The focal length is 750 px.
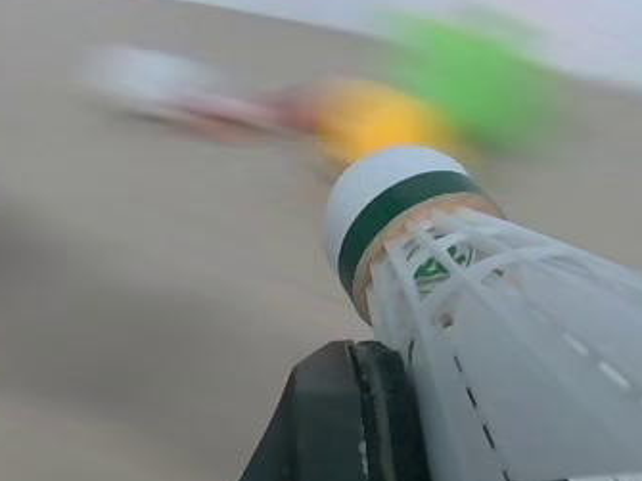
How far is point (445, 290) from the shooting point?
0.087m

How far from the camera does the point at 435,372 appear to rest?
0.245 ft

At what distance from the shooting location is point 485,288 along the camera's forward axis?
0.282 feet

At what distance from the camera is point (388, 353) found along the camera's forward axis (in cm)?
8.0

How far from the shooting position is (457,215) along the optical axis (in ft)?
0.336

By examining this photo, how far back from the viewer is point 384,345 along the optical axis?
0.084 m

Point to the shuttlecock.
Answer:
(524,334)
